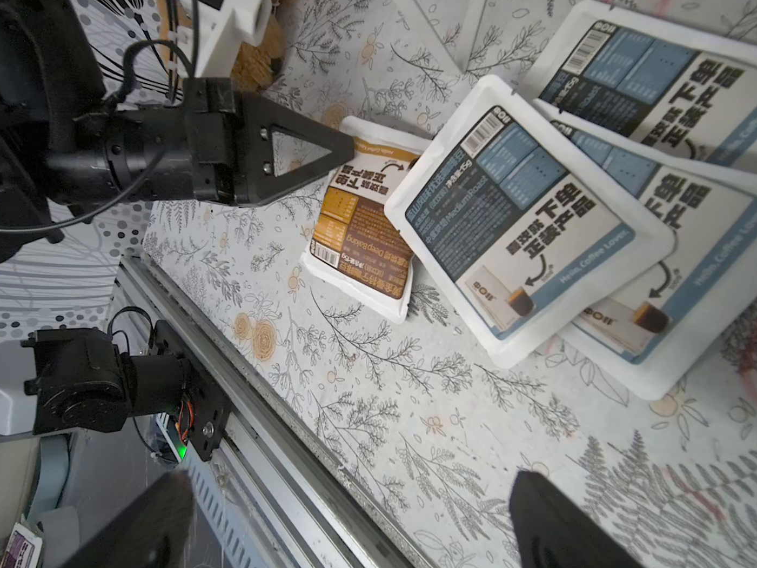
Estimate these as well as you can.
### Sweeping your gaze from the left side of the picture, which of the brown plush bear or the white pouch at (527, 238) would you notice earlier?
the brown plush bear

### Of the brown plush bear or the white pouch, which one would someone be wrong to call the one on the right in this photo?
the brown plush bear

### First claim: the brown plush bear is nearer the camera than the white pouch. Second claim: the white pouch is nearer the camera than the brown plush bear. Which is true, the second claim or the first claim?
the second claim

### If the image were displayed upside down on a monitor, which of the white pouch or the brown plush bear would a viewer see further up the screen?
the white pouch

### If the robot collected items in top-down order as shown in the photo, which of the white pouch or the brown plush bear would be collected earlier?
the brown plush bear

